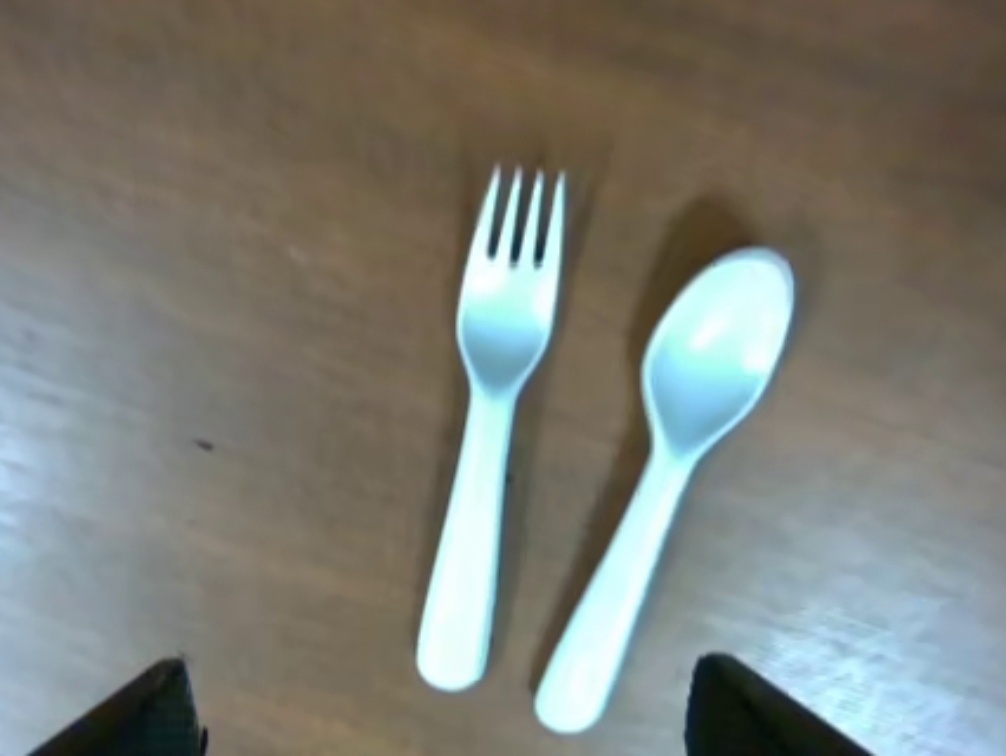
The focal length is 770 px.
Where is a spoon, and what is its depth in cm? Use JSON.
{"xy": [723, 327], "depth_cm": 20.1}
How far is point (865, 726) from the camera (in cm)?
24.9
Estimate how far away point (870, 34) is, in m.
0.182
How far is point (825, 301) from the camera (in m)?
0.205
